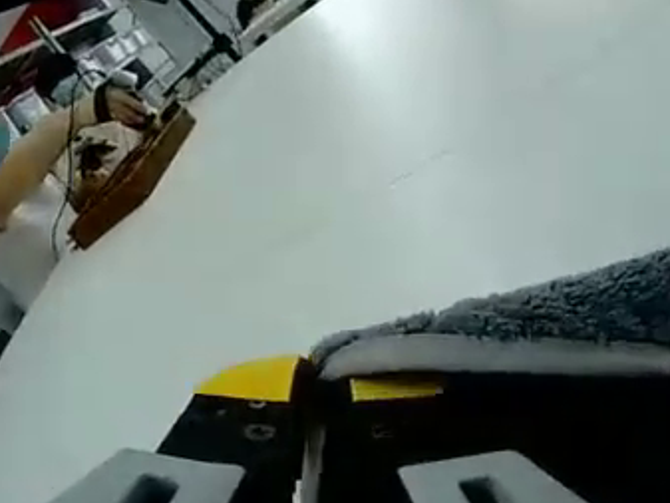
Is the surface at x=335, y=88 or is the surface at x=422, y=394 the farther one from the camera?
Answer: The surface at x=335, y=88 sits farther back.
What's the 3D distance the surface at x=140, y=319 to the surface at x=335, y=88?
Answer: About 12.8 in, straight-line.
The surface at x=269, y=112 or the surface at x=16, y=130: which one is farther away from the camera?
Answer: The surface at x=16, y=130.
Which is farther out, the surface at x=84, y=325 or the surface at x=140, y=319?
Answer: The surface at x=84, y=325.
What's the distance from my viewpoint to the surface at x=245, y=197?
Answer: It's 15.6 in away.
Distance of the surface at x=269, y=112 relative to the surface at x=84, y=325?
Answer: approx 15.4 in
